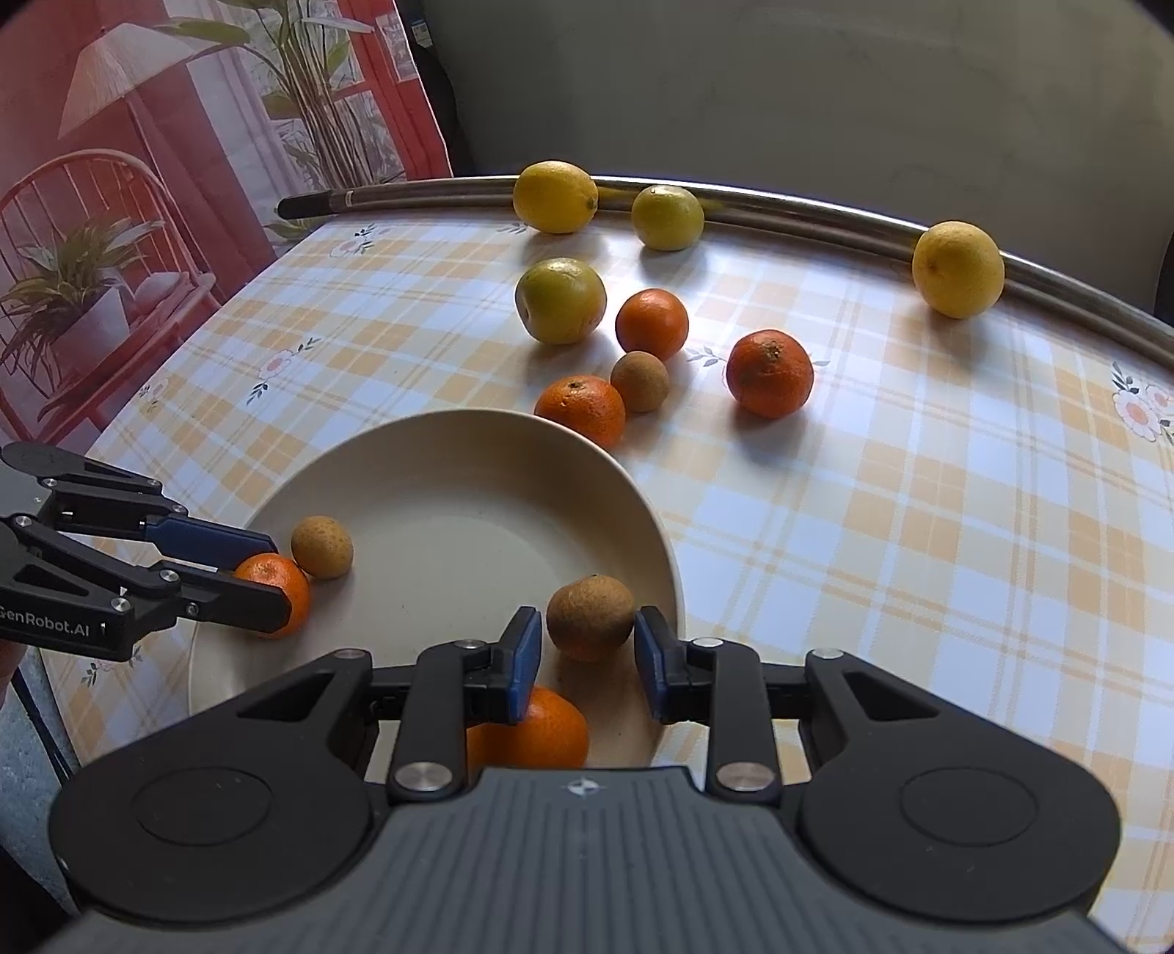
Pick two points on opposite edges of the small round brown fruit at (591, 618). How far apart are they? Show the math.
Real size ≈ 2.3 cm
Endpoints: (591, 576), (591, 662)
Size in the image = 662 - 576 = 86 px
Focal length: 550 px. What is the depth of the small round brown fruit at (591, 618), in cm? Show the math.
Depth = focal length × real size / size in the image = 550 × 2.3 / 86 = 14.7 cm
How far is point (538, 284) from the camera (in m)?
0.26
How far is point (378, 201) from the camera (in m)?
0.49
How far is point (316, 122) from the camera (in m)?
0.69
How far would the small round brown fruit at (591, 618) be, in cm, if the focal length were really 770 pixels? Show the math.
Depth = focal length × real size / size in the image = 770 × 2.3 / 86 = 20.6 cm
